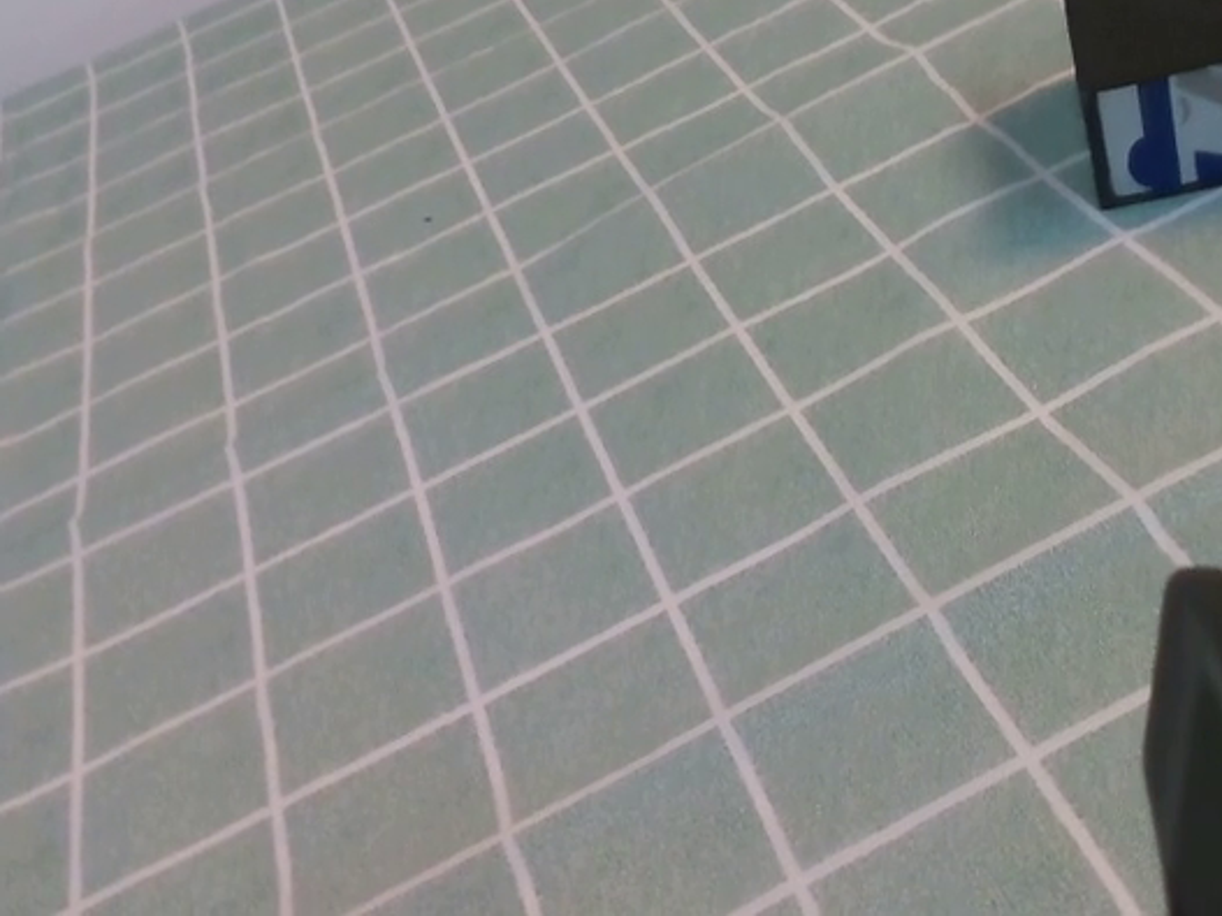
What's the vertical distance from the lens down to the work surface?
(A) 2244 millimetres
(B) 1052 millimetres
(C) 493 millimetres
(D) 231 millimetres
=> D
